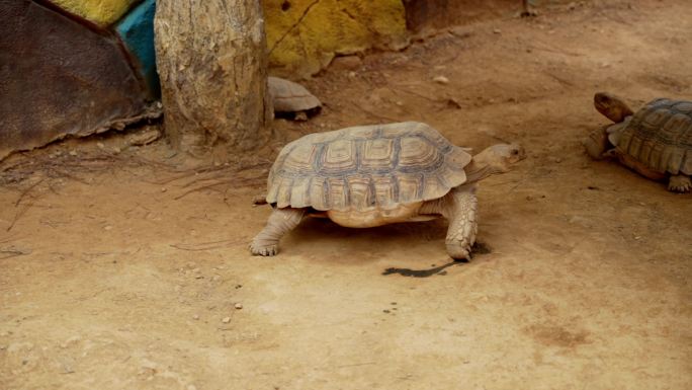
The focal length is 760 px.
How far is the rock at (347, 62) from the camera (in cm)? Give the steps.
Edges: (331, 62), (362, 62)
True span ≈ 36.2 cm
Apparent span = 362 − 331 = 31 px
Distance = focal length × true span ÷ apparent span = 760 × 36.2 ÷ 31 = 887.5 cm
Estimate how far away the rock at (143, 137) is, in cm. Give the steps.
Edges: (129, 144), (161, 133)
True span ≈ 30.9 cm
Apparent span = √((161 − 129)² + (144 − 133)²) = 34 px
Distance = focal length × true span ÷ apparent span = 760 × 30.9 ÷ 34 = 690.7 cm
